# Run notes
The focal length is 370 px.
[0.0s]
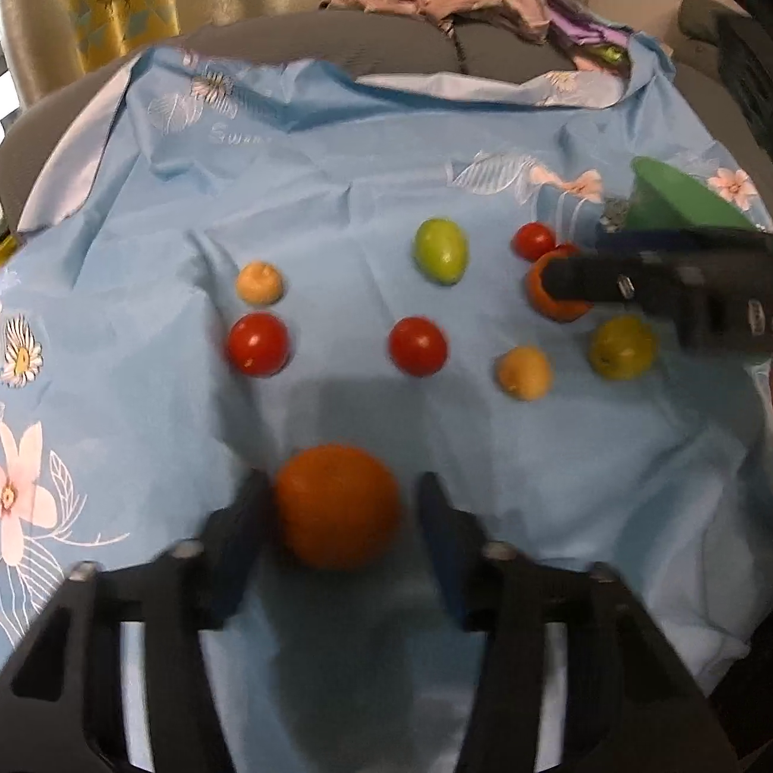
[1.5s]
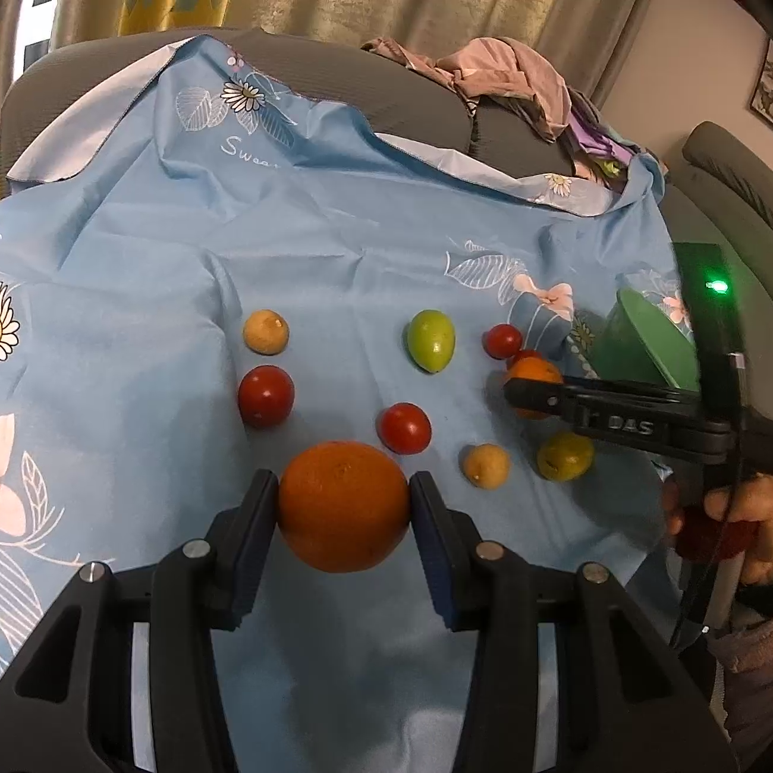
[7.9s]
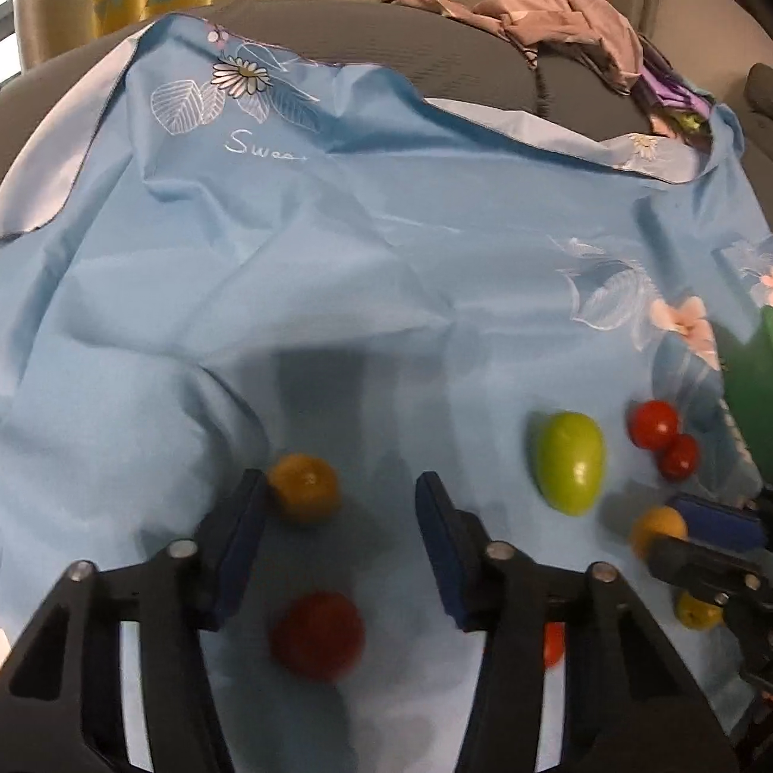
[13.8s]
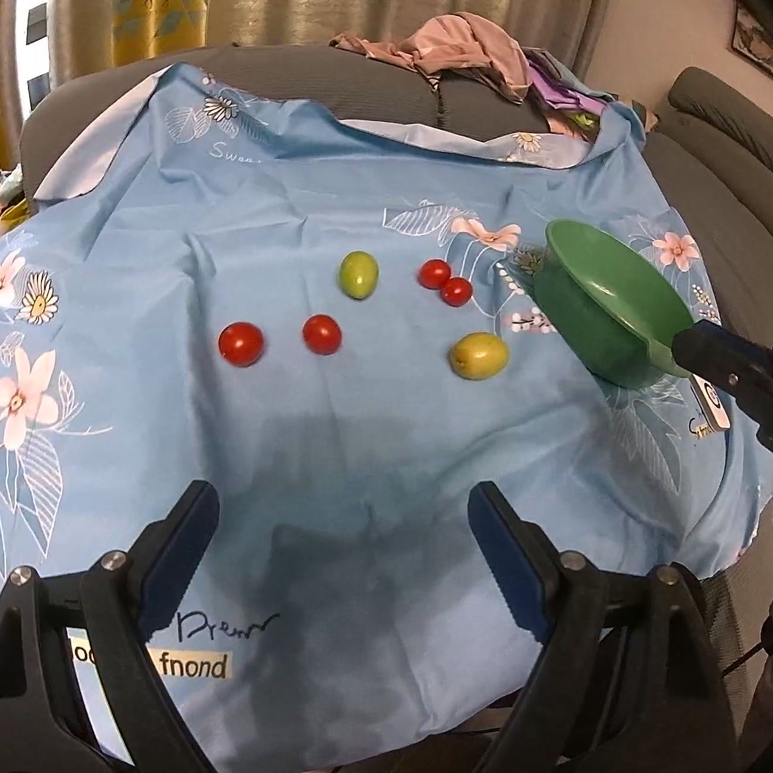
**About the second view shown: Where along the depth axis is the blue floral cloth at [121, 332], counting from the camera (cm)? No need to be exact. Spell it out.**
Seventeen centimetres.

